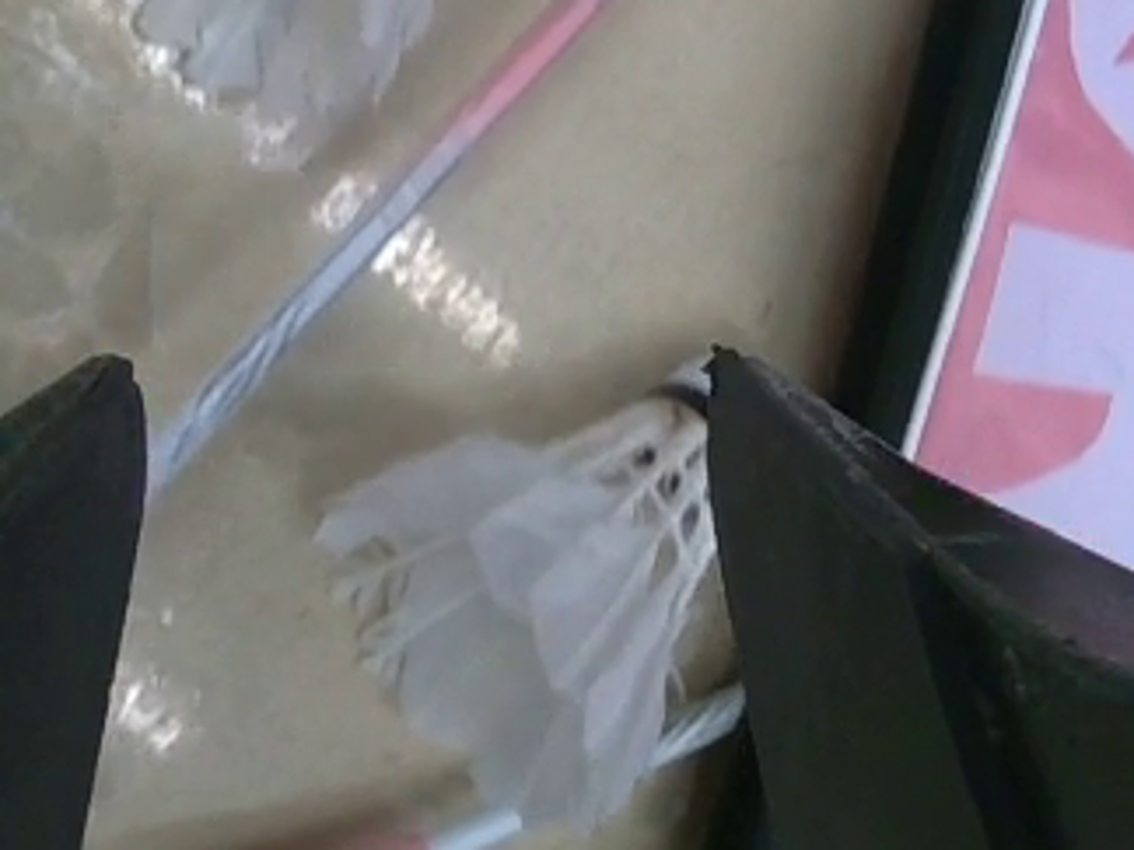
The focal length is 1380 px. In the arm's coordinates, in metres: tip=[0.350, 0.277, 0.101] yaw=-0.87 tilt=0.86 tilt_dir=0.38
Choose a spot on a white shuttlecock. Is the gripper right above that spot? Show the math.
White shuttlecock: pixel (523, 582)
Going straight down, the gripper lands at: (288, 312)
Error right in the picture: about 0.032 m
Error up in the picture: about -0.040 m
Picture right, in the arm's axes = (cos(yaw), sin(yaw)) = (cos(-0.87), sin(-0.87)) = (0.645, -0.764)
Picture up, in the arm's axes = (-sin(yaw), cos(yaw)) = (0.764, 0.645)
Move = error right * picture right + error up * picture up = 0.032 * (0.645, -0.764) + (-0.040) * (0.764, 0.645) = (-0.010, -0.050) m
Target = tip + move = (0.350, 0.277) + (-0.010, -0.050) = (0.340, 0.227) m
Distance to move = sqrt((-0.010)^2 + (-0.050)^2) = 0.051 m
Lined up (within 0.02 m)? 0.051 >= 0.02, so no
